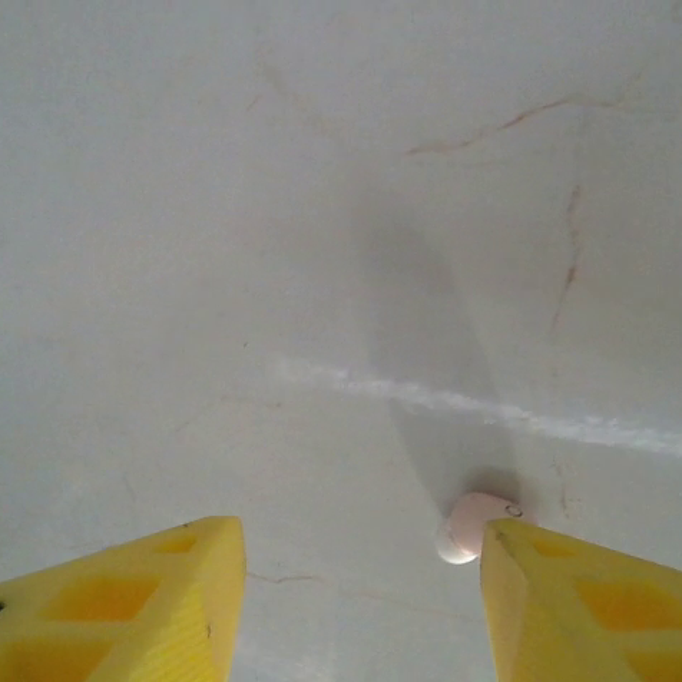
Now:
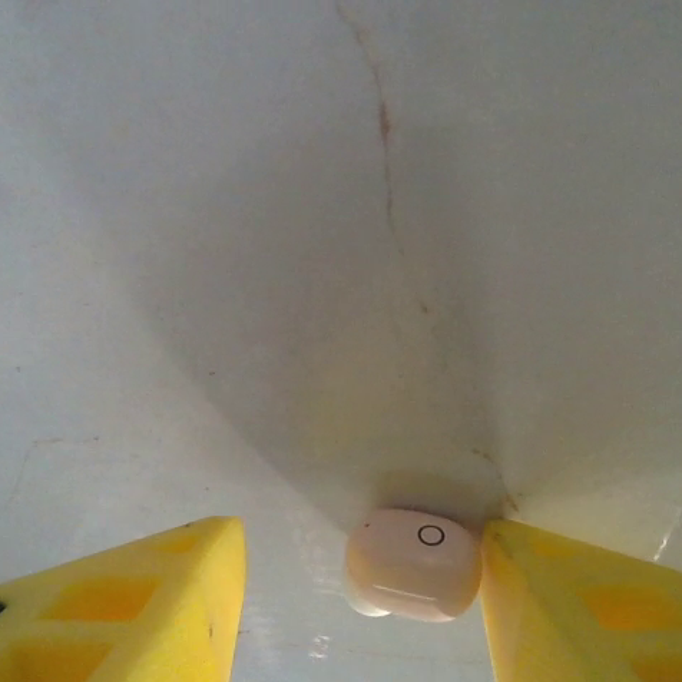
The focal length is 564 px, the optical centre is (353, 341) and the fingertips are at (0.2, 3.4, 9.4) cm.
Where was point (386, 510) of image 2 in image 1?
[470, 492]
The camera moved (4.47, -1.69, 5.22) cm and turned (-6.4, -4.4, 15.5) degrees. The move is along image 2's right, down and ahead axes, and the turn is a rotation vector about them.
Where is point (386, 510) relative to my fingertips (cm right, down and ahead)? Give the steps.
Same point in image 1: (470, 492)
Lens distortion: small
With the camera's turn undone = (470, 492) rotated by (6.4, 4.4, -15.5) degrees = (541, 387)
Disparity in x = 541 - 386 = 155 px
Pixels from centre = 541 - 353 = 188 px
Depth = (focal length · move right - pixels from centre · move ahead) / disparity = (564 · 4.47 - 188 · 5.22) / 155 = (2521.08 - 981.36) / 155 = 1539.72 / 155 = 9.9 cm
Right of the camera = (x - centre x) · depth / focal length = (386 - 353) · 9.9 / 564 = 0.6 cm
Down from the camera = (y - centre y) · depth / focal length = (510 - 341) · 9.9 / 564 = 3.0 cm
From the fingertips = (right, down, depth) - fingertips = (0.6, 3.0, 9.9) - (0.2, 3.4, 9.4) = (0.4, -0.4, 0.5) cm
Would closing now pinch that exact spot? maybe
